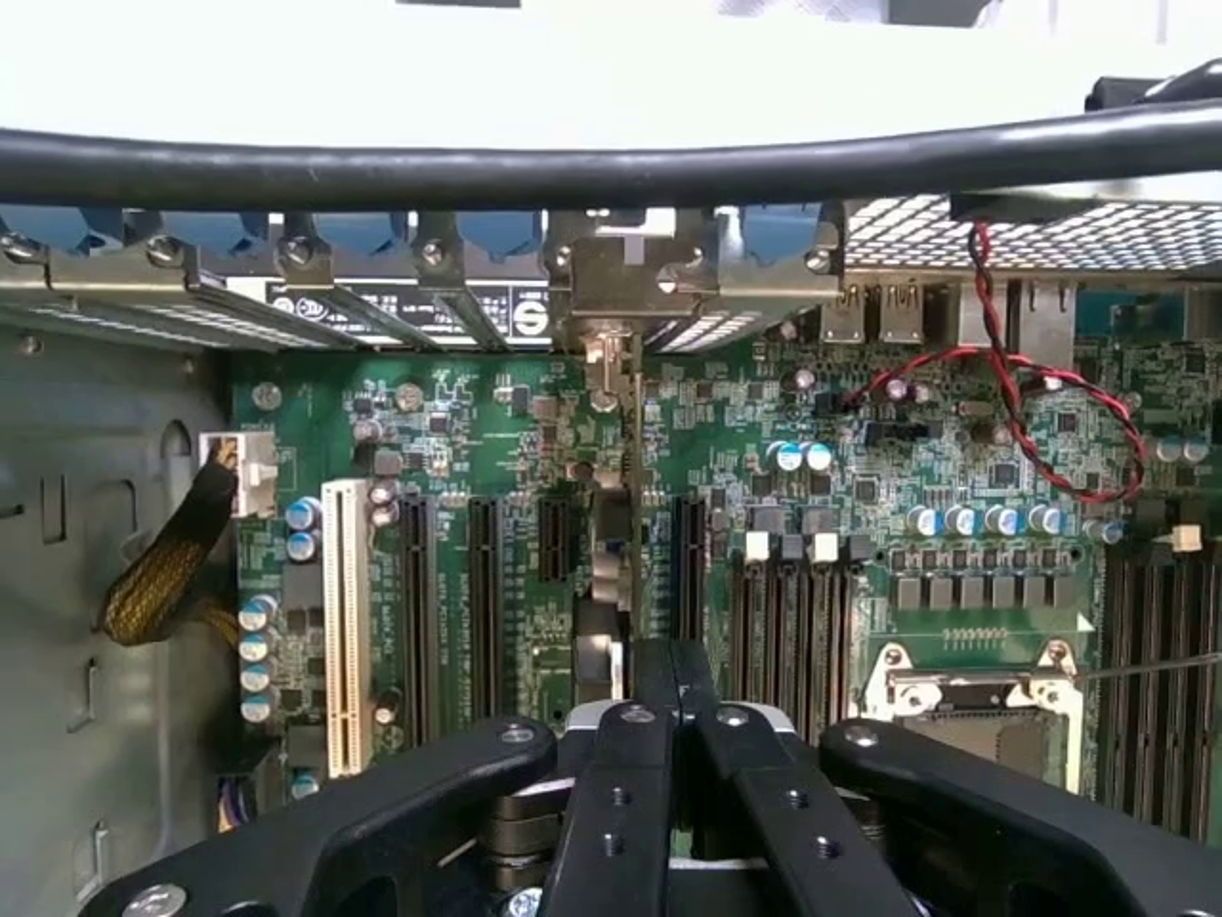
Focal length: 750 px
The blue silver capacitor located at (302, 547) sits 21.8 cm from the camera.
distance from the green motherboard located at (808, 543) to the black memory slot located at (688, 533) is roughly 3.6 cm
